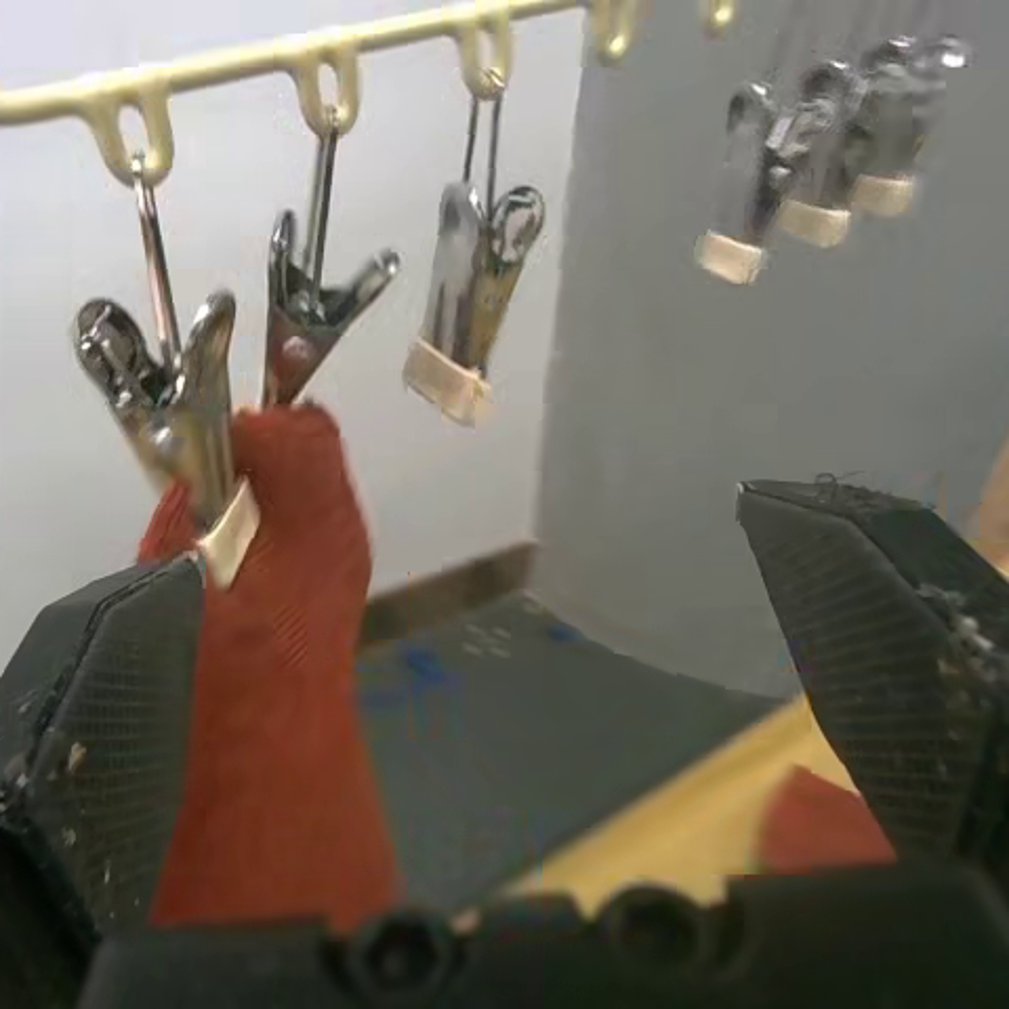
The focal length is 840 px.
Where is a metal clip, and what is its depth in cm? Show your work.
Location: (484, 240)
Edge pixels: (437, 248), (517, 273)
Size in the image = √((517 - 437)² + (273 - 248)²) = 84 px
True size ≈ 1.6 cm
Depth = focal length · true size / size in the image = 840 · 1.6 / 84 = 16.0 cm
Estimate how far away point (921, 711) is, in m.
0.071
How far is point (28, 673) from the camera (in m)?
0.074
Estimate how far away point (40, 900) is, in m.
0.065
